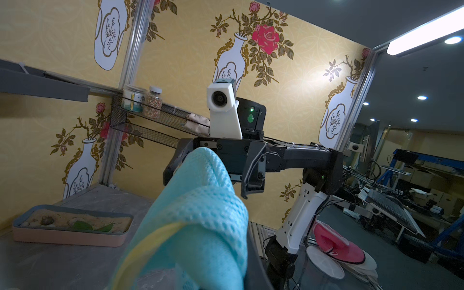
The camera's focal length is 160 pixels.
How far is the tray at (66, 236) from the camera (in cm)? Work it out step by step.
Physical span ~ 10.2 cm
Edge pixels: (71, 244), (73, 208)
Apparent span = sqrt((73 - 71)**2 + (244 - 208)**2) = 36 px
Distance = focal length * physical span / apparent span = 160 * 10.2 / 36 = 45.3 cm
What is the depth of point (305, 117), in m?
0.775
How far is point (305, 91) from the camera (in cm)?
76.5
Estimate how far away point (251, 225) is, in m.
0.805
